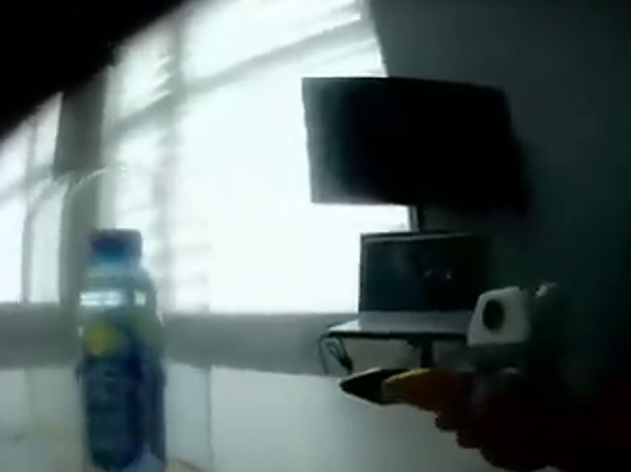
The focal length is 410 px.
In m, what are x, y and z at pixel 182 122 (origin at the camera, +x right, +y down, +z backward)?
(-0.682, -0.632, -2.091)

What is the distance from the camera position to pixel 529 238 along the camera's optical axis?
1.173 m

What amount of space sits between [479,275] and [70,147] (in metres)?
2.791

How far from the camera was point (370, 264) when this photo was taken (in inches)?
47.67

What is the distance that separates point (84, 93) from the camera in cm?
262.7

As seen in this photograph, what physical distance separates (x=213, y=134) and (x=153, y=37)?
1.034 metres

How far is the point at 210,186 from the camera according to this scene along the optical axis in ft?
6.348

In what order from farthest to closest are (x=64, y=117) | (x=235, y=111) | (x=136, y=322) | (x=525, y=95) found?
(x=64, y=117)
(x=235, y=111)
(x=525, y=95)
(x=136, y=322)

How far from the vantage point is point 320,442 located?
47.4 cm

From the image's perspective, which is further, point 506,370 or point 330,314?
point 330,314

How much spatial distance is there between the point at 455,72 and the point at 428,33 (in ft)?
0.724

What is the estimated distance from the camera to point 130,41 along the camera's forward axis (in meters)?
2.466

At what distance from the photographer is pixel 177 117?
2121 millimetres

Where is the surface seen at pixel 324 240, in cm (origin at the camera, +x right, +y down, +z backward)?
(3.5, 1.8, -163.6)

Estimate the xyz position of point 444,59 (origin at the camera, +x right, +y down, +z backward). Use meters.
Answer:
(0.528, -0.691, -1.443)

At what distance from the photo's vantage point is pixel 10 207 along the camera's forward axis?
2946 mm

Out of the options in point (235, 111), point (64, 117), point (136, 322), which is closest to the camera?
point (136, 322)

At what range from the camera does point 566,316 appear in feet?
0.980

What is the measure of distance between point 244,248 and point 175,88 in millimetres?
1100

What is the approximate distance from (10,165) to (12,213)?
0.597 m

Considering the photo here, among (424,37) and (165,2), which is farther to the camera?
(165,2)

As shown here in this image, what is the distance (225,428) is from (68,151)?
2.814 meters

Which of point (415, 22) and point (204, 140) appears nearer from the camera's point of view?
point (415, 22)
